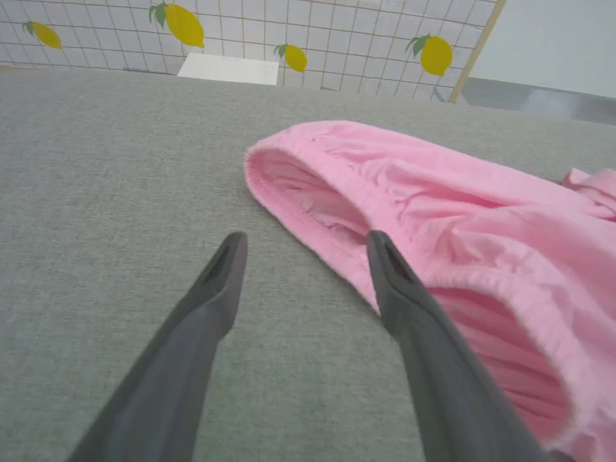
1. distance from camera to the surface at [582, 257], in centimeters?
15.1cm
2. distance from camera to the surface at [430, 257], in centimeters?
16.7cm
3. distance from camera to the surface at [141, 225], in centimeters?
18.0cm
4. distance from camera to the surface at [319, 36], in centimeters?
69.5cm
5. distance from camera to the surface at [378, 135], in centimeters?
19.2cm
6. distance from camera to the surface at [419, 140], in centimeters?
19.8cm
